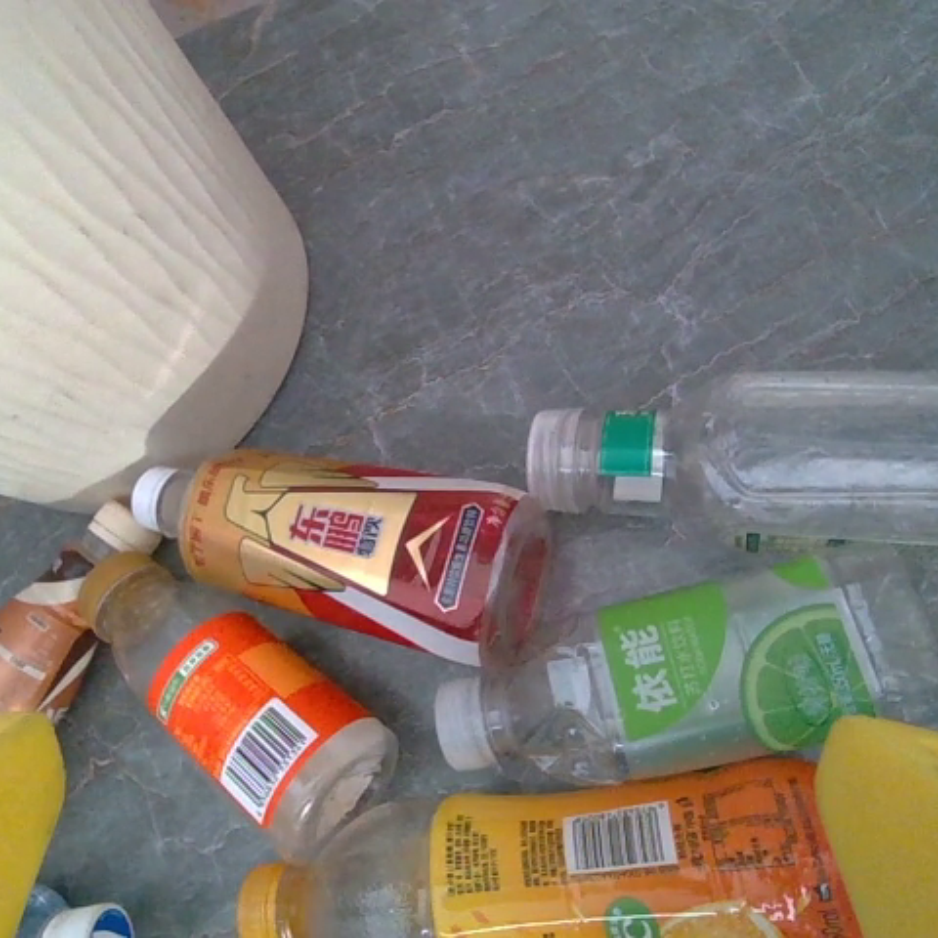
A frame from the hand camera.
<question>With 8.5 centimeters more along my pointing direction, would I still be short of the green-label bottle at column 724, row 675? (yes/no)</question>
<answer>Yes</answer>
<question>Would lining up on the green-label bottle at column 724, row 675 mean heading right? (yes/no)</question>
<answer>Yes</answer>
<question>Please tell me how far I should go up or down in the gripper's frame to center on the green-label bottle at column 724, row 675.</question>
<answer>Down 8.8 centimeters</answer>
